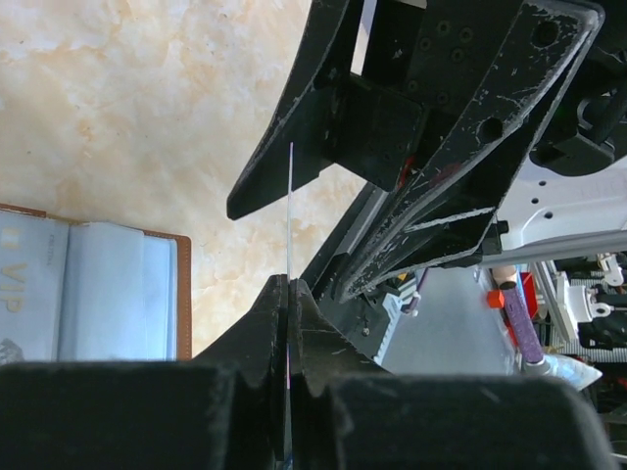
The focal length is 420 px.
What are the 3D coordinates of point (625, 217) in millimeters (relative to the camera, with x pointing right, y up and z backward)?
(287, 16, -407)

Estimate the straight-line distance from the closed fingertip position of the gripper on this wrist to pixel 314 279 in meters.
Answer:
0.295

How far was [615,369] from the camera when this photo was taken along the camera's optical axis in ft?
14.998

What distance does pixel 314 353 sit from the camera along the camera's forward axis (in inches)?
3.18

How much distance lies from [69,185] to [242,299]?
16.2 centimetres

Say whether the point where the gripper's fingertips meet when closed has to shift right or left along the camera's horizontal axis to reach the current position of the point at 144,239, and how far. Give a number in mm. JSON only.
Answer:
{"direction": "left", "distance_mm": 105}

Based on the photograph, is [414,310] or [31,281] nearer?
[31,281]

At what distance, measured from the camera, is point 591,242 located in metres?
0.452

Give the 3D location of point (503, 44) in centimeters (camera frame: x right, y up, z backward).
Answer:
(6.3, 6.4, -14.5)

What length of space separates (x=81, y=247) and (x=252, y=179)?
139 mm

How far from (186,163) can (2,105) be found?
0.426 ft

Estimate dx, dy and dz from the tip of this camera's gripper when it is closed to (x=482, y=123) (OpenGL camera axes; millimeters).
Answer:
(68, 58, -2)

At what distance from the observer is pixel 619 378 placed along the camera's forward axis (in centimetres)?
475.7

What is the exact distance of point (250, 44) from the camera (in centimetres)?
42.9

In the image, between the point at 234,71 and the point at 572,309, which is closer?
the point at 234,71

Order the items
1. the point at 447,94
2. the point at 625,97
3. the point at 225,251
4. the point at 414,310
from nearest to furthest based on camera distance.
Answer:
1. the point at 447,94
2. the point at 625,97
3. the point at 225,251
4. the point at 414,310

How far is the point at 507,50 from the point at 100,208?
24.4 cm

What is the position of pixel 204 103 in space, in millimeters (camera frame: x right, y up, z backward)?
(-95, 115, -363)

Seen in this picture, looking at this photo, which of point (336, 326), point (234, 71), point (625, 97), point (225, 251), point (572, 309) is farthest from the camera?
point (572, 309)

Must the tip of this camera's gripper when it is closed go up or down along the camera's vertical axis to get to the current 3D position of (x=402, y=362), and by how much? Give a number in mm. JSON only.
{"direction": "down", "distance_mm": 144}

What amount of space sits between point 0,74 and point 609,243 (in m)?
0.539

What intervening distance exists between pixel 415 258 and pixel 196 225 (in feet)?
0.664

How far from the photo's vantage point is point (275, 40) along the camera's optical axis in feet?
1.531

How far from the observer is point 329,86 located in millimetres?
189

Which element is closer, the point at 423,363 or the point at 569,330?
the point at 423,363

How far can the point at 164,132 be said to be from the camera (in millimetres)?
322

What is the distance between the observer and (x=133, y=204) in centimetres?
29.0
